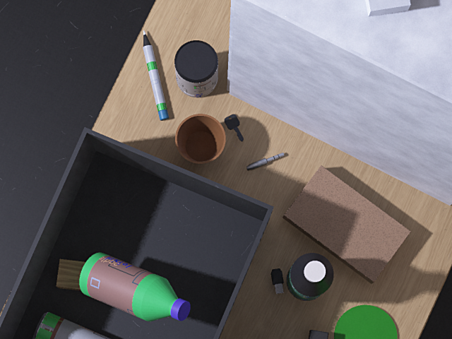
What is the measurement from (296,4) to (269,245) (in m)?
0.636

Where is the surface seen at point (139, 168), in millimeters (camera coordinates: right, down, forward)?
(-136, -2, 2250)

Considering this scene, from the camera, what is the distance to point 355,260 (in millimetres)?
2207

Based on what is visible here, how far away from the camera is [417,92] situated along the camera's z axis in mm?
1708

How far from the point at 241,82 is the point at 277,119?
147 mm

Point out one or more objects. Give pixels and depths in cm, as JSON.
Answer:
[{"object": "marker", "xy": [155, 79], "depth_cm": 226.8}, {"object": "box", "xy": [346, 224], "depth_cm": 221.5}]

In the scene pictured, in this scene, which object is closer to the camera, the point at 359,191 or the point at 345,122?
the point at 345,122

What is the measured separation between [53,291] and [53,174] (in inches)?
33.67

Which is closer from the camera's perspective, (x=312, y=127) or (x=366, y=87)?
(x=366, y=87)

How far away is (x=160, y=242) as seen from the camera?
224.2 cm

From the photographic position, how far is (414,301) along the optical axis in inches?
88.00

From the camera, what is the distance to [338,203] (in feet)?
7.281

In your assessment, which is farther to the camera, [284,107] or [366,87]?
[284,107]

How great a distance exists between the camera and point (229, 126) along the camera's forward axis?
226.9 centimetres

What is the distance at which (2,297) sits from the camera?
9.912ft

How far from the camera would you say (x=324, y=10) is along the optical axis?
1.692 m

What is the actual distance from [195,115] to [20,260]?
0.960m

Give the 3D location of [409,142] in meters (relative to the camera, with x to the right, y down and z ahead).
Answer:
(0.252, -0.037, 1.978)
